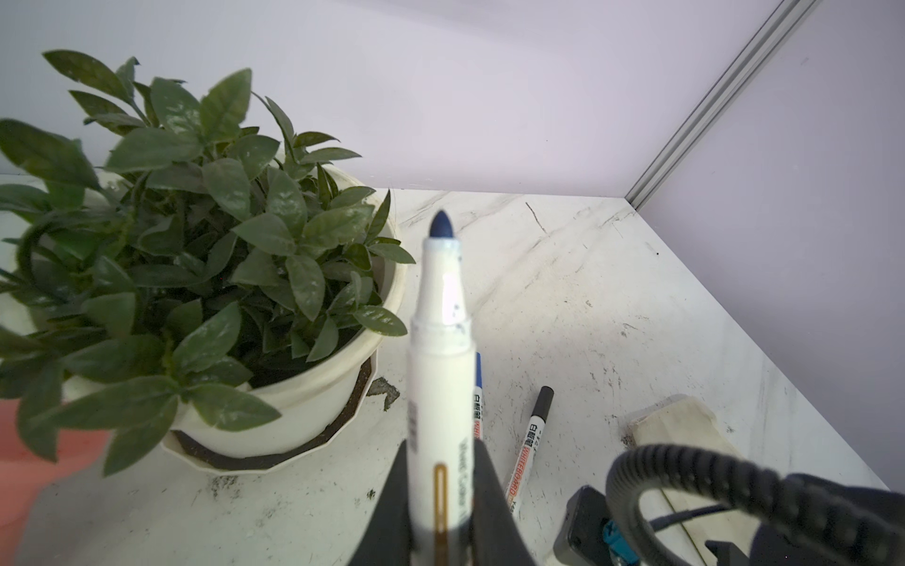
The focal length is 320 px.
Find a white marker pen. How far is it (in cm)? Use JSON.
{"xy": [438, 482], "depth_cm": 5.8}
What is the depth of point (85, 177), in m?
0.10
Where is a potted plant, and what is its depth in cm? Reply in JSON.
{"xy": [205, 281], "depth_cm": 13.8}
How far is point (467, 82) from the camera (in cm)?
41.0
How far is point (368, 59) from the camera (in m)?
0.36
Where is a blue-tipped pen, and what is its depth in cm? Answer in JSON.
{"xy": [438, 228], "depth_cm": 5.9}
